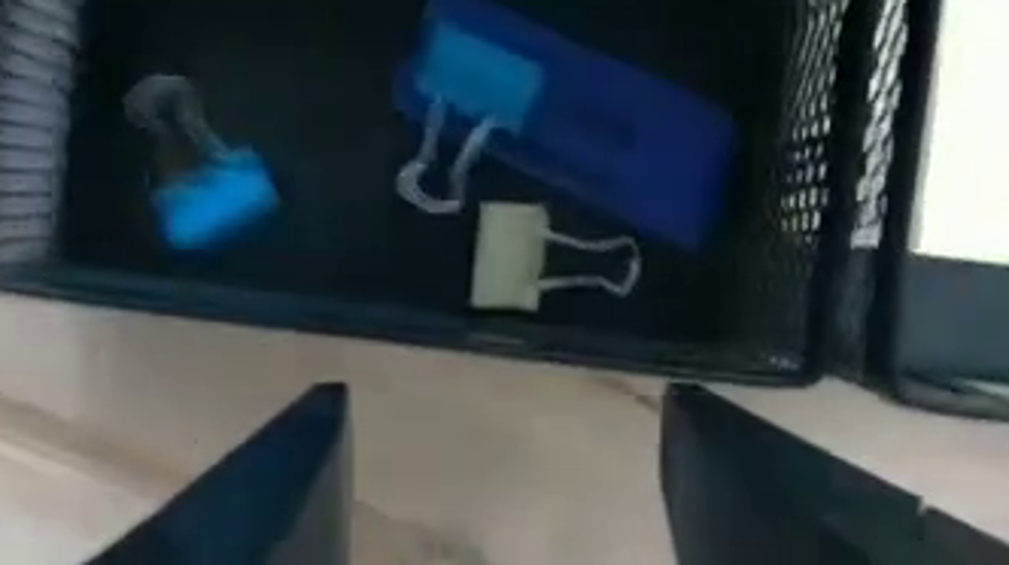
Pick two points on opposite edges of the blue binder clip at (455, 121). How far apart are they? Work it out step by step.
Actual span: about 2.7 cm
Edge pixels: (418, 204), (491, 44)
Apparent span = sqrt((491 - 418)^2 + (204 - 44)^2) = 176 px
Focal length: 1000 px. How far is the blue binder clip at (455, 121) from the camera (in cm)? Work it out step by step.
Depth = focal length * actual span / apparent span = 1000 * 2.7 / 176 = 15.3 cm
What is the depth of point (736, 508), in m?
0.09
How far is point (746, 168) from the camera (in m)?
0.15
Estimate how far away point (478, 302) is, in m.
0.15
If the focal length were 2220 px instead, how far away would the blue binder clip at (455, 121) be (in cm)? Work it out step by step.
Depth = focal length * actual span / apparent span = 2220 * 2.7 / 176 = 34.1 cm
